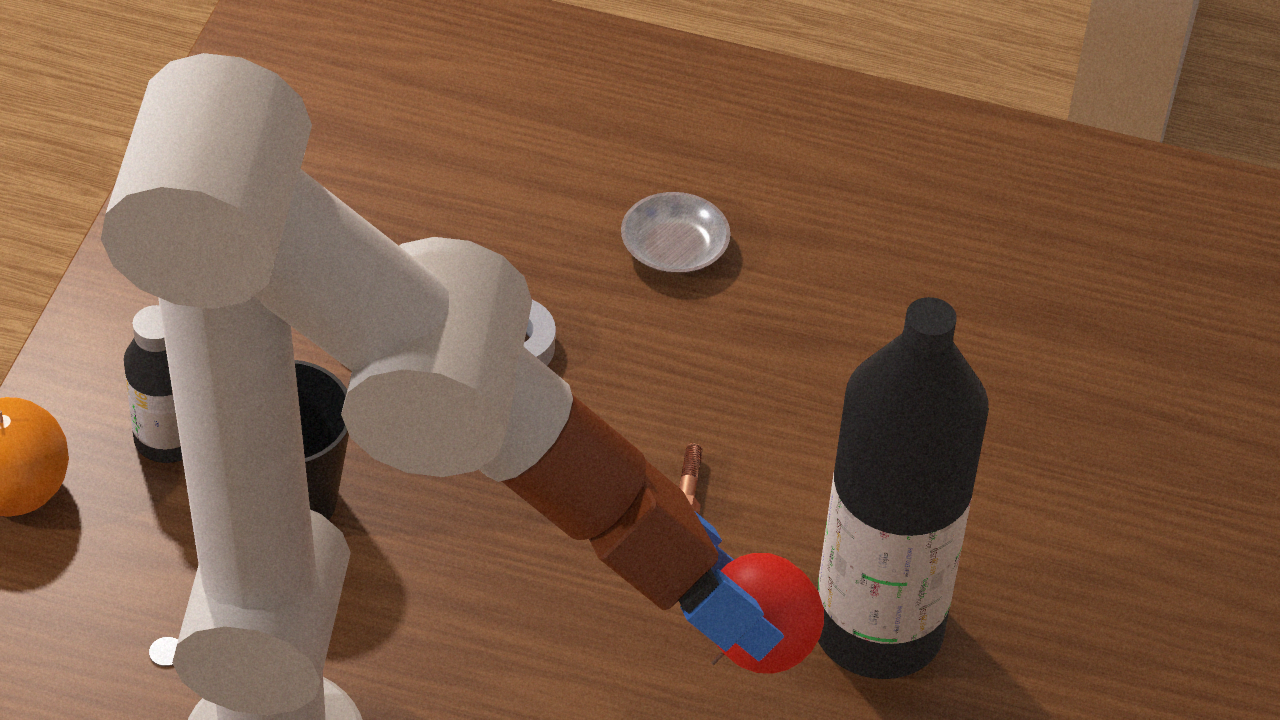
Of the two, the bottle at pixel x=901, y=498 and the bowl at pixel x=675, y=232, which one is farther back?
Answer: the bowl
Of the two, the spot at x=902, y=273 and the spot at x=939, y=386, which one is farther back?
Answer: the spot at x=902, y=273
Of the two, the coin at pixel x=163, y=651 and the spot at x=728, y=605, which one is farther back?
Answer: the coin at pixel x=163, y=651
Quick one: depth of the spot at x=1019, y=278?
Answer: around 2.30 m
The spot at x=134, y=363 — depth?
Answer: around 2.09 m
